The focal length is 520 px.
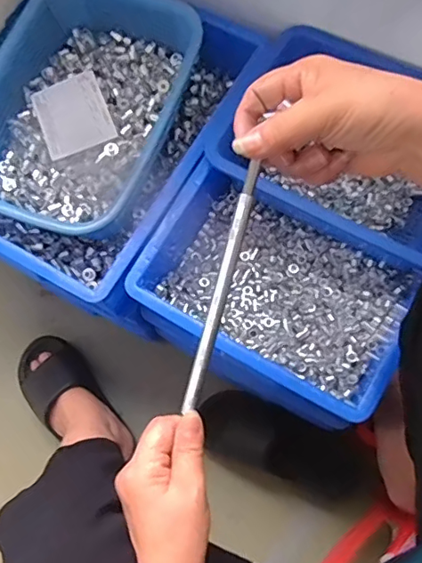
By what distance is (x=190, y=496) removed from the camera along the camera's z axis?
358 millimetres

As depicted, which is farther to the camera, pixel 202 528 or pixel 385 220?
pixel 385 220

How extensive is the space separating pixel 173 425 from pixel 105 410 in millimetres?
400

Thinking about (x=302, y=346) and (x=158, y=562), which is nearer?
(x=158, y=562)

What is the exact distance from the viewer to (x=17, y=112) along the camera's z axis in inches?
28.21

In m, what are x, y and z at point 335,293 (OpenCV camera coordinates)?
(0.154, 0.015, 0.650)

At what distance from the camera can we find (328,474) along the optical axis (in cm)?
71.5

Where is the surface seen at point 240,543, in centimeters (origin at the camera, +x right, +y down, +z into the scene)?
(4.9, 43.1, 83.2)

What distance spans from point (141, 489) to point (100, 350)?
561 millimetres

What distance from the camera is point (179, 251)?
2.249 ft

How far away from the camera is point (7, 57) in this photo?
2.290 ft

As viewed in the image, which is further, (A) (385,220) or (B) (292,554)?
(B) (292,554)

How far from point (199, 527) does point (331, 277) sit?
0.39 metres

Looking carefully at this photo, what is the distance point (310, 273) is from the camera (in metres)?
0.67

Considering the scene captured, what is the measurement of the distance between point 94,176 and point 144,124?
0.10 m

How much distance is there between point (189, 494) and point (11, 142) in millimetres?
556

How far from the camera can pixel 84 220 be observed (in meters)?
0.65

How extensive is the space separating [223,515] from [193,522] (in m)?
0.54

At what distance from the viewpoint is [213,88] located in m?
0.74

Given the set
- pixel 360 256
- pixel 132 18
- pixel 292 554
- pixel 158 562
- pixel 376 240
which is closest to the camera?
pixel 158 562

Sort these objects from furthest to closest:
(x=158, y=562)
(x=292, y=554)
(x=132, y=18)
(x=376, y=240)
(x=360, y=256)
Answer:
(x=292, y=554)
(x=132, y=18)
(x=360, y=256)
(x=376, y=240)
(x=158, y=562)

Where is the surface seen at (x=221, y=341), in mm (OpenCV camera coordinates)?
(11, 68, 579)

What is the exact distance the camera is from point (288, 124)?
1.084 feet
